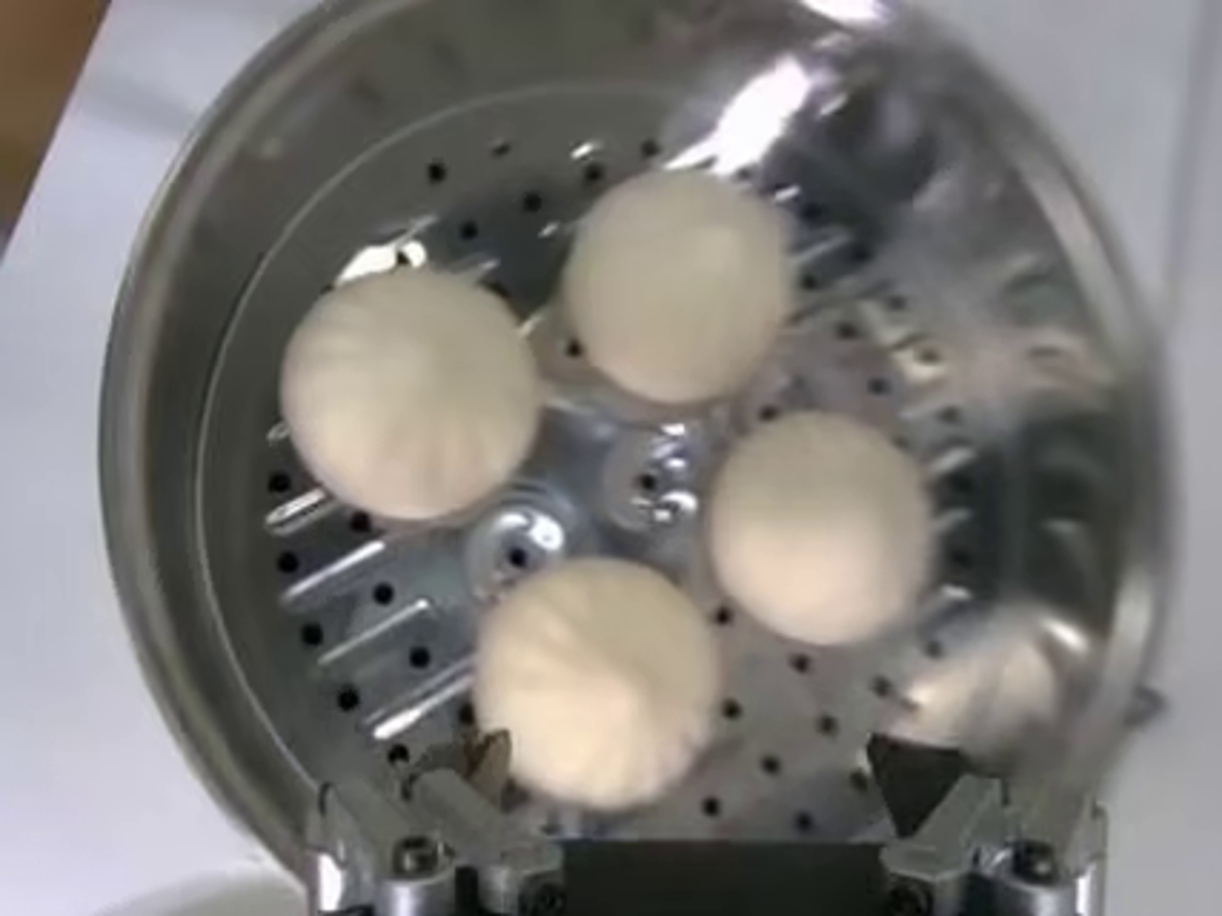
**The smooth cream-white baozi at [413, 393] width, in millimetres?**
71

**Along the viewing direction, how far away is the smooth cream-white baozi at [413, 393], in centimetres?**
25.6

